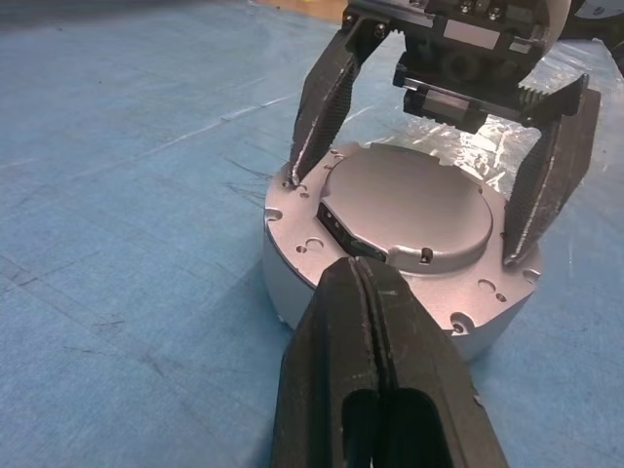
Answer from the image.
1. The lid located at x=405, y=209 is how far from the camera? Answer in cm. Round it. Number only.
12
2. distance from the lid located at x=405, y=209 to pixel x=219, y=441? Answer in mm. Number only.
85
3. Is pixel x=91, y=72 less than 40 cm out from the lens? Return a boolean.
True
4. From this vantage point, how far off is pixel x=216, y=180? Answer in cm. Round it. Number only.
19
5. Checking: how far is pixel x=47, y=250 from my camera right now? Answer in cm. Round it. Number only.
14
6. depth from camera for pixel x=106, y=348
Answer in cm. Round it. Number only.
12
